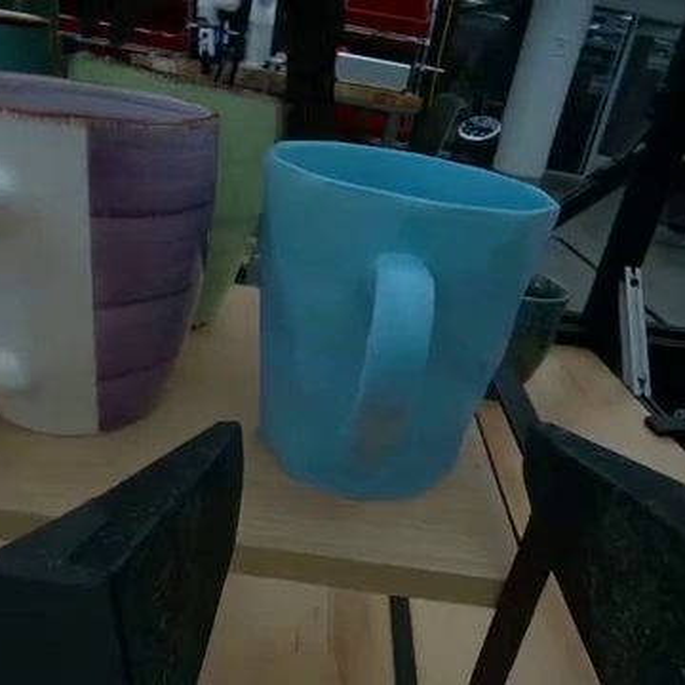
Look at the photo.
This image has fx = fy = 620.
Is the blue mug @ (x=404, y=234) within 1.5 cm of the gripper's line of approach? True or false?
false
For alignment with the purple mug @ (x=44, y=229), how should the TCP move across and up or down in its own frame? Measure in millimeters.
86 mm left, then 30 mm up
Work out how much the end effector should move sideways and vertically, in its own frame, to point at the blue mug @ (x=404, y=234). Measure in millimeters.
5 mm right, then 30 mm up
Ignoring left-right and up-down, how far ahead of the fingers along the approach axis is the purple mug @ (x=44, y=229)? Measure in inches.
2.4 in
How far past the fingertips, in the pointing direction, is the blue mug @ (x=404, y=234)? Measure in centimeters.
5.4 cm
